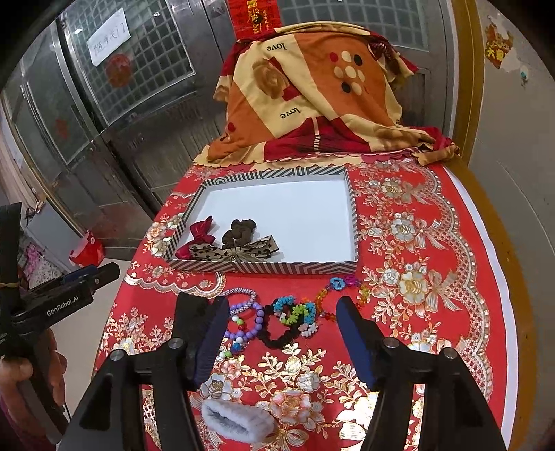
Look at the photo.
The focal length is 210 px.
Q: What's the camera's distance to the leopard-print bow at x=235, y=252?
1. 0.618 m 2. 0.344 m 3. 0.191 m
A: 2
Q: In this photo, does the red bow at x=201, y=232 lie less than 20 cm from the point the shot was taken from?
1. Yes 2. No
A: 2
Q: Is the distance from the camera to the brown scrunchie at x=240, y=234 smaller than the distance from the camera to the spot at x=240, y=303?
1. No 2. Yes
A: 1
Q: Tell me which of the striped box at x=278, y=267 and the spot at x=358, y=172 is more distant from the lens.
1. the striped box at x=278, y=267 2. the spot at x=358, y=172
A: 2
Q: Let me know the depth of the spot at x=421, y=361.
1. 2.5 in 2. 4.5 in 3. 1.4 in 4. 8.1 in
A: 1
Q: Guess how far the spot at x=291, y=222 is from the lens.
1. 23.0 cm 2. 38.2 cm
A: 2
